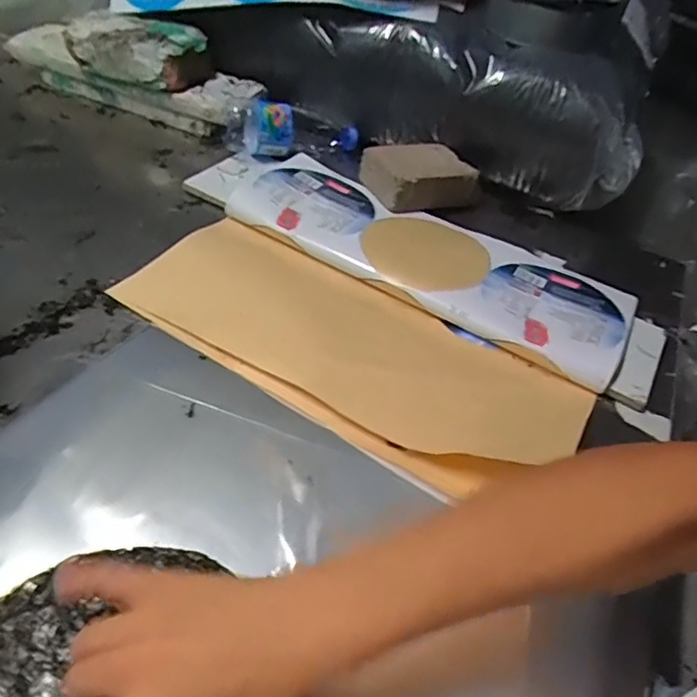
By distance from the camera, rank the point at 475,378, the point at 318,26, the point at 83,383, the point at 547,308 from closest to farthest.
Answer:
the point at 83,383 < the point at 475,378 < the point at 547,308 < the point at 318,26

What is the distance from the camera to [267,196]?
2.367 feet

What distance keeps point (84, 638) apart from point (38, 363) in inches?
12.66

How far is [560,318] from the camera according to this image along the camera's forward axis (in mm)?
629

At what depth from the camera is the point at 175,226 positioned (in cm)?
71.5

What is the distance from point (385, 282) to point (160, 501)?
1.113 ft

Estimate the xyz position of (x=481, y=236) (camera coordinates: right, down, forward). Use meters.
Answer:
(0.177, -0.149, 0.748)

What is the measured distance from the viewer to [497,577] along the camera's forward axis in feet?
0.921

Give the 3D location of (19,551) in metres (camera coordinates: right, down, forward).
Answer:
(-0.236, 0.146, 0.400)

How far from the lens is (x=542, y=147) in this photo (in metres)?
0.845

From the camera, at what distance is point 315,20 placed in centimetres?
84.2

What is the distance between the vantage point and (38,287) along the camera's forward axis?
598mm

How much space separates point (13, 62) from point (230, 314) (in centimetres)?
77.1

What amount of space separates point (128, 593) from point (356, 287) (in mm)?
431

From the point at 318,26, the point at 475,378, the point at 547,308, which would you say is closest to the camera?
the point at 475,378

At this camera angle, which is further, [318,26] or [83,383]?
[318,26]

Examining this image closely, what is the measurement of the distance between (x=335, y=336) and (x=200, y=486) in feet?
0.649

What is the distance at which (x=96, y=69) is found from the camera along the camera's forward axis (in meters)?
0.853

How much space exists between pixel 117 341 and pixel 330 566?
1.187 feet

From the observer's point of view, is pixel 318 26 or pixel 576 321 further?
pixel 318 26

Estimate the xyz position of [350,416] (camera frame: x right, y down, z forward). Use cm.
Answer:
(0.2, 6.1, 50.0)

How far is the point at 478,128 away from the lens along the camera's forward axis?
35.00 inches

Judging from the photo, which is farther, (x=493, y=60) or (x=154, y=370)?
(x=493, y=60)
